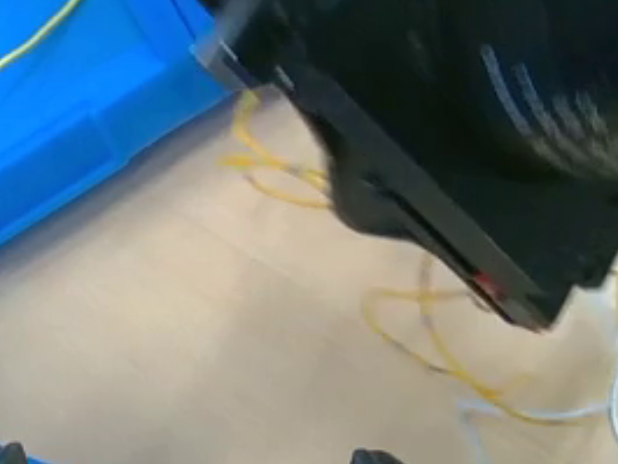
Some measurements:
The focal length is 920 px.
From the viewpoint of this photo, pixel [187, 455] is 30.0 cm away.
The z-distance from the camera to pixel [29, 47] is 38.0 cm.
The z-distance from the camera to pixel [371, 313] is 30.9 cm.
The depth of pixel [113, 3] exceeds that of pixel [598, 259] by 20.8 cm.
